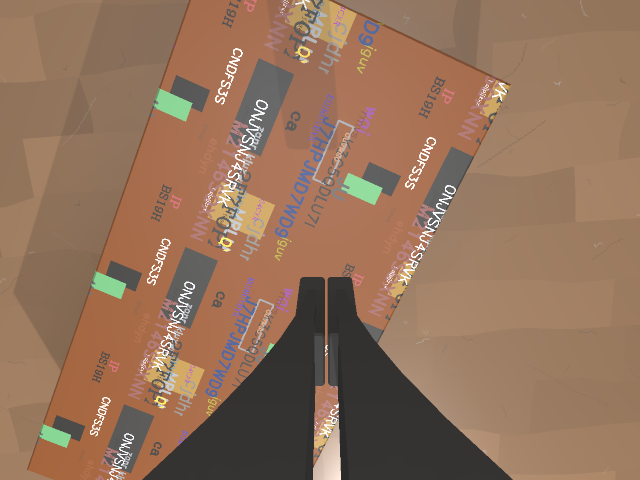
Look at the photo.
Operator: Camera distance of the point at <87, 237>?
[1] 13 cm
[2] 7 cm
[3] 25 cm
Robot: 3
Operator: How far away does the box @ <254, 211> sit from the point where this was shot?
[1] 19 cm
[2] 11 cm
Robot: 1
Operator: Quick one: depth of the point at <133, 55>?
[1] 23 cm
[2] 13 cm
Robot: 1
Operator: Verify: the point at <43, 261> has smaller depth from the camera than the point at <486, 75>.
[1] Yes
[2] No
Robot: 2
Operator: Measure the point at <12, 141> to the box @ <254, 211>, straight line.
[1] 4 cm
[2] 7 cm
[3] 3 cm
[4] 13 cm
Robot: 4
